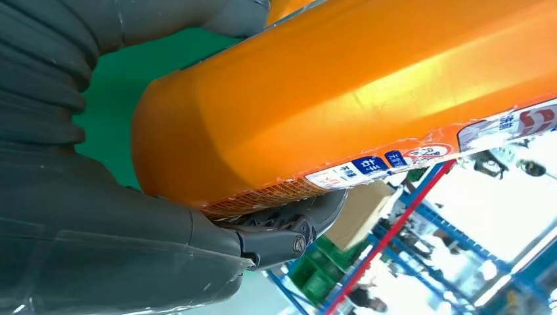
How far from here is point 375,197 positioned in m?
0.777

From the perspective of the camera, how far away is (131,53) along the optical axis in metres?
0.234

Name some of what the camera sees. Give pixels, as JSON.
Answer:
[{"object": "bottle", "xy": [368, 92]}]

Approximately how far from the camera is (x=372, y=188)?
30.68 inches

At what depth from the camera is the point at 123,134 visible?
10.80 inches

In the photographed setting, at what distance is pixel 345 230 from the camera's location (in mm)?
813

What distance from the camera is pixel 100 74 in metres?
0.228

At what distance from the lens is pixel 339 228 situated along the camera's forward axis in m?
0.819

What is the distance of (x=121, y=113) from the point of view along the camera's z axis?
26.1cm
